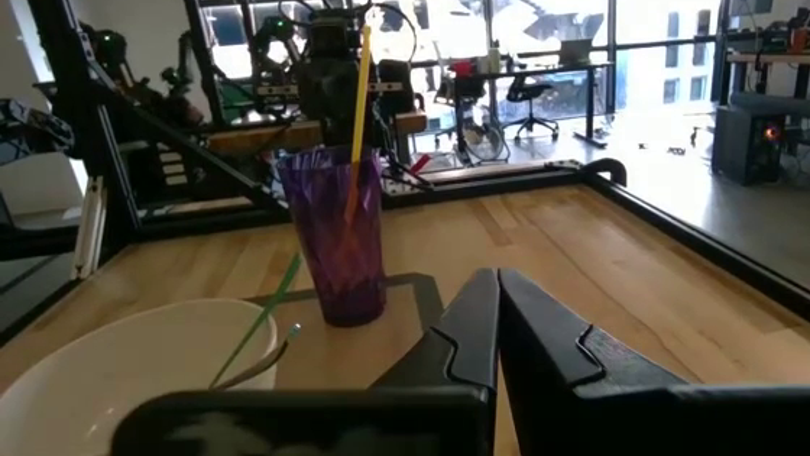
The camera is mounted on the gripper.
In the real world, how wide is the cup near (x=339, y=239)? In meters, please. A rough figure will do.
Close to 0.07 meters.
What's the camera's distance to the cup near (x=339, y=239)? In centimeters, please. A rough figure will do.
It's 40 centimeters away.
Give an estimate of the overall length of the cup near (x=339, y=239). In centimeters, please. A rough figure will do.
17 centimeters or so.
